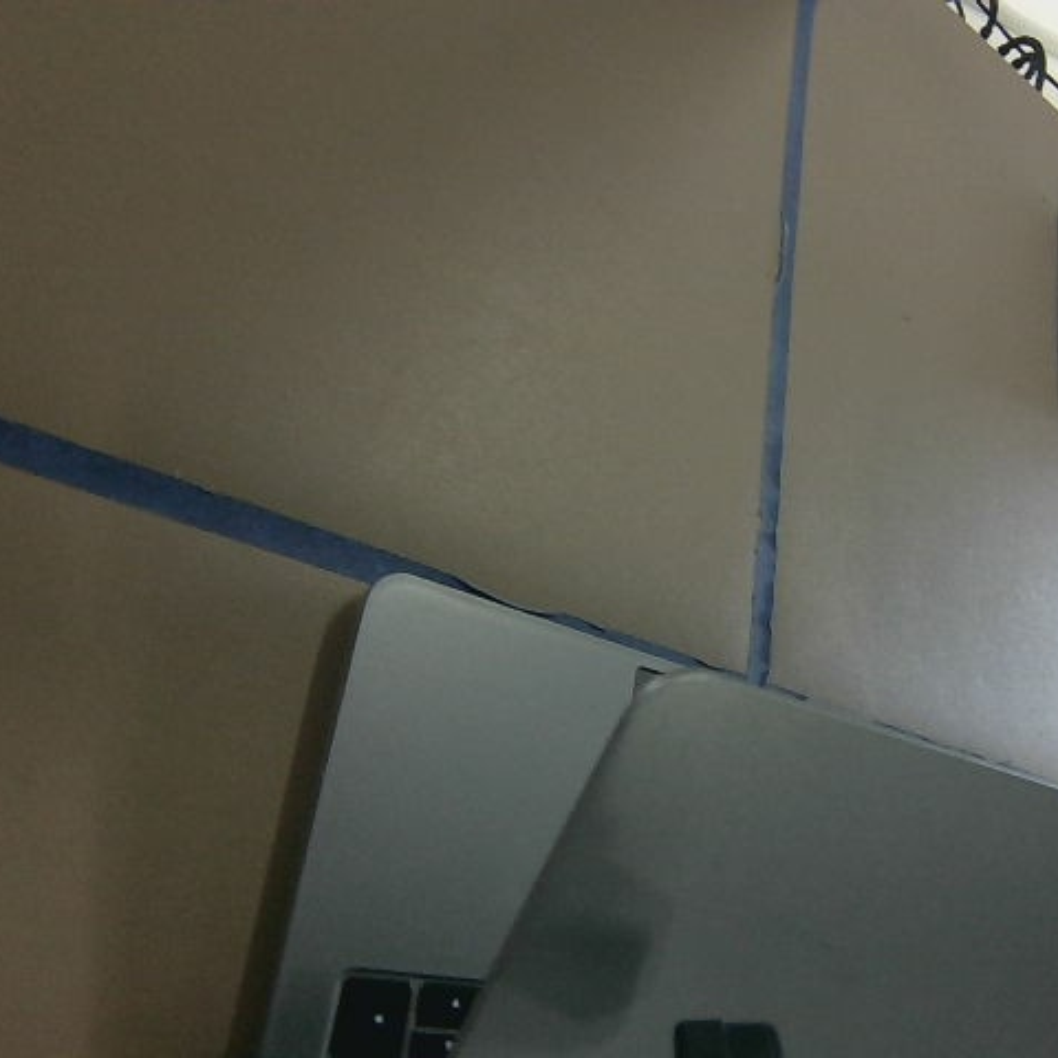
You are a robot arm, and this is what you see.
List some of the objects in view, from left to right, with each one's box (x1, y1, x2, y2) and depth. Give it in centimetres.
- silver laptop: [262, 575, 670, 1058], 26.2 cm
- black keyboard: [328, 972, 481, 1058], 23.1 cm

